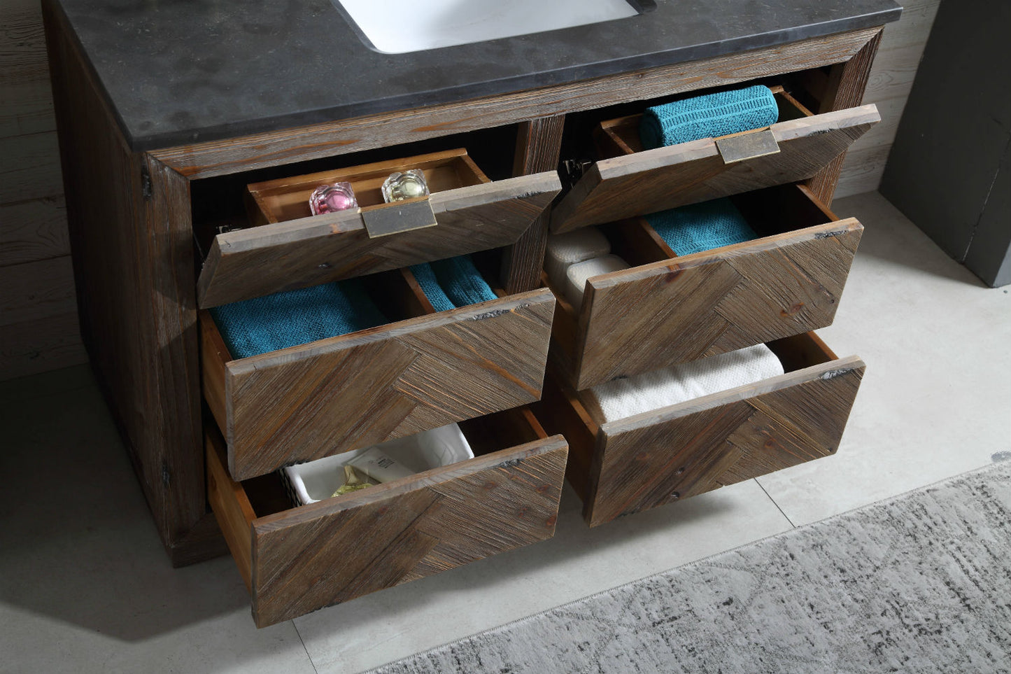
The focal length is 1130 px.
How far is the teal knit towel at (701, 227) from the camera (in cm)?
159.8
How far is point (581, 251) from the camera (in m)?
1.581
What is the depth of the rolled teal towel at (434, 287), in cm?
141.2
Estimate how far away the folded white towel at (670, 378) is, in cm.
158.7
